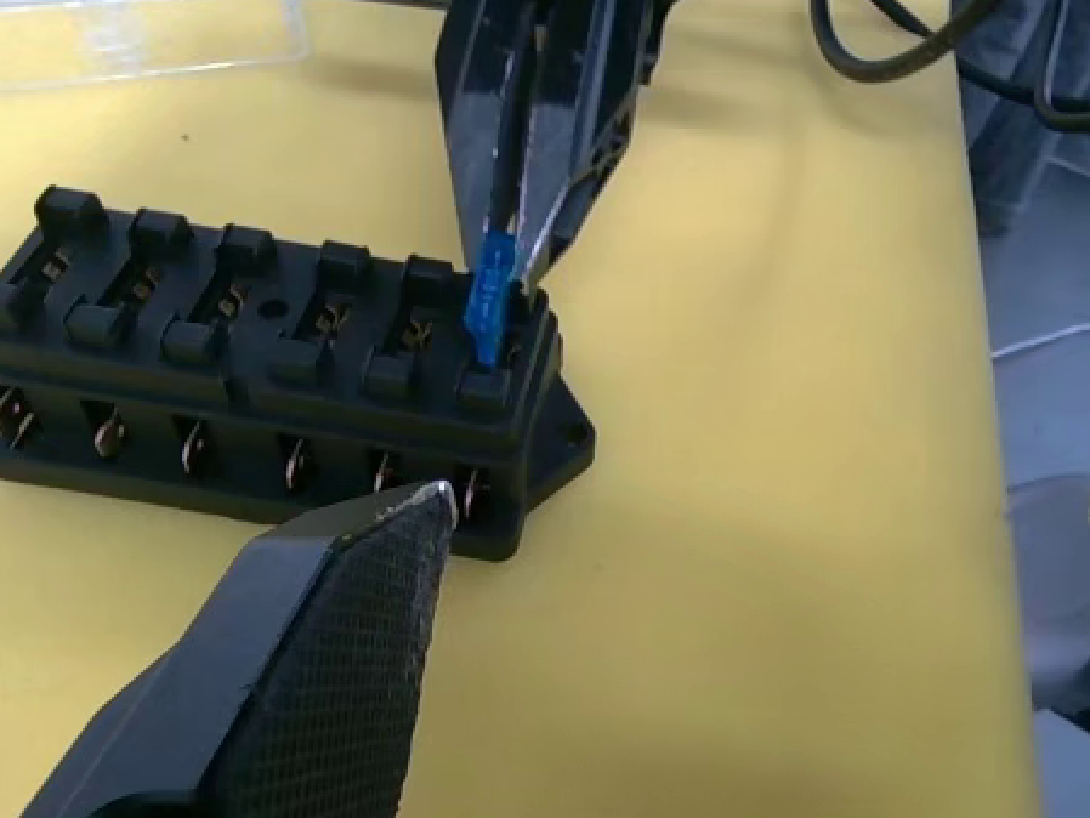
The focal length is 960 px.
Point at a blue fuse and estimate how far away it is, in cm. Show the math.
Location: (494, 280)
Opposite edges: (479, 362), (496, 232)
Apparent size = √((496 - 479)² + (362 - 232)²) = 131 px
True size ≈ 2.2 cm
Depth = focal length × true size / apparent size = 960 × 2.2 / 131 = 16.1 cm
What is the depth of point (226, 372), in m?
0.151
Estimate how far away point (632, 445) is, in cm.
19.6
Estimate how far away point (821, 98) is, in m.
0.286
